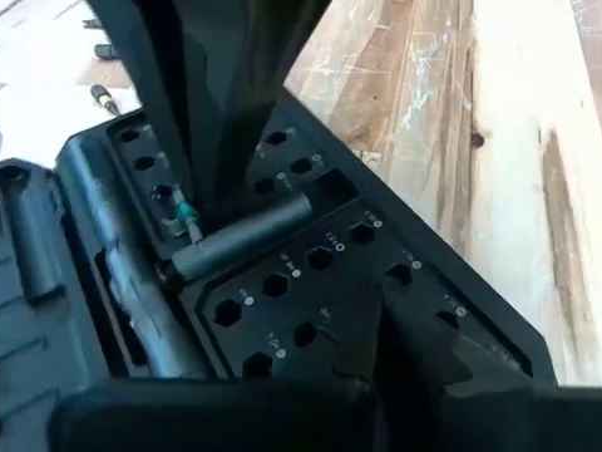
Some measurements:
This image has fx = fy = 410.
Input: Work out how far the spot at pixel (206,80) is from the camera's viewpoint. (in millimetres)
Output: 105
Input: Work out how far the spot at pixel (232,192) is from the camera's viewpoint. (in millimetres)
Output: 133
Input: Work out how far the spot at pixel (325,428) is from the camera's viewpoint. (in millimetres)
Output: 36
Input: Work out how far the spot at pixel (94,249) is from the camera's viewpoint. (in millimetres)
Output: 134
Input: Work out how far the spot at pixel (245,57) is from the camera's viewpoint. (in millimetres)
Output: 100
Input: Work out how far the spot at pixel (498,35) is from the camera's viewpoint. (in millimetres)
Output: 226
